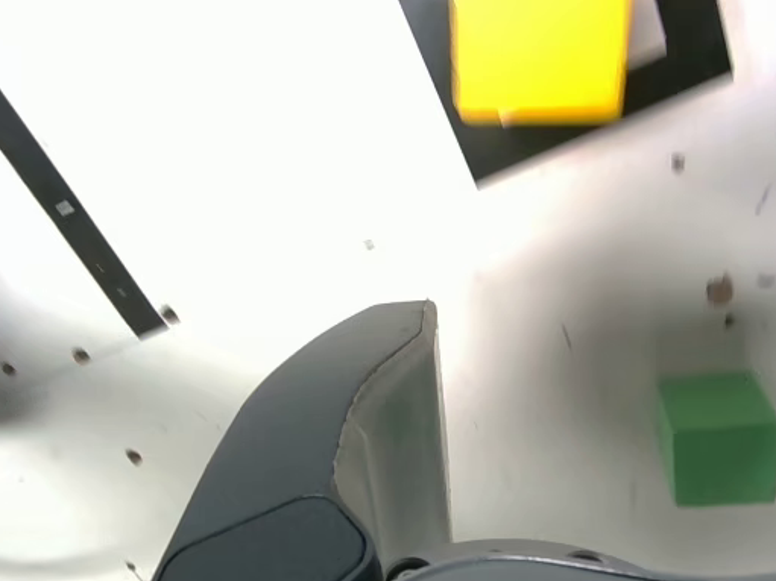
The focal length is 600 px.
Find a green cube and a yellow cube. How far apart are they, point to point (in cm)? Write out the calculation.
Green cube: pixel (717, 436), depth ≈ 23.0 cm
Yellow cube: pixel (542, 56), depth ≈ 13.9 cm
Difference in the image plane ≈ 13.2 cm
Depth difference = 23.0 − 13.9 = 9.1 cm
Total distance = √(difference in the image plane² + depth difference²) = √(13.2² + 9.1²) = 16.0 cm
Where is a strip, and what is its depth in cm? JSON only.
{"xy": [55, 187], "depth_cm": 26.8}
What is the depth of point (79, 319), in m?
0.302
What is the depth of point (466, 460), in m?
0.303
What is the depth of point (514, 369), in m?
0.275
